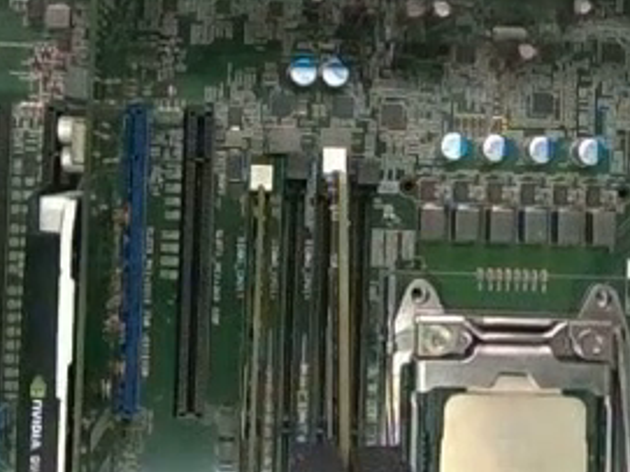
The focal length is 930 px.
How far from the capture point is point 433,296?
28.1 cm

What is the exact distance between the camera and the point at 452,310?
0.28 m

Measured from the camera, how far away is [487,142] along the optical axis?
0.27 metres

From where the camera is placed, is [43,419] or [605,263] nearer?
[43,419]

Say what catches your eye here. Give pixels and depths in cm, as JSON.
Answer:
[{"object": "silver processor socket", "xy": [512, 454], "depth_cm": 28.1}, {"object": "green motherboard", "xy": [477, 59], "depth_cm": 27.9}, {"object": "similar green stick", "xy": [263, 305], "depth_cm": 27.9}]

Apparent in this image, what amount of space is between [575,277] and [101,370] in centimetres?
14.5

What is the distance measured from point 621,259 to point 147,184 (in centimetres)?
14.6

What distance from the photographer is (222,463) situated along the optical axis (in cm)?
28.3

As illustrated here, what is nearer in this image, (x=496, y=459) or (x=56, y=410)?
(x=56, y=410)

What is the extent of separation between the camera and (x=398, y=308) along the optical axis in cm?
28.2

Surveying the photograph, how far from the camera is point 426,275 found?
283mm

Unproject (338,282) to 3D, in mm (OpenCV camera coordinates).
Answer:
(7, 13, 276)

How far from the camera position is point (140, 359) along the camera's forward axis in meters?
0.28

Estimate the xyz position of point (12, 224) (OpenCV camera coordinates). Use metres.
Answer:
(-0.090, -0.004, 0.272)

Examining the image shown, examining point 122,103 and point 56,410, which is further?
point 122,103

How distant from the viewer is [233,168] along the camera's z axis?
0.28m

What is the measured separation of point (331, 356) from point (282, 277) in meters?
0.03

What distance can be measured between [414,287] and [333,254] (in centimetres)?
2.8
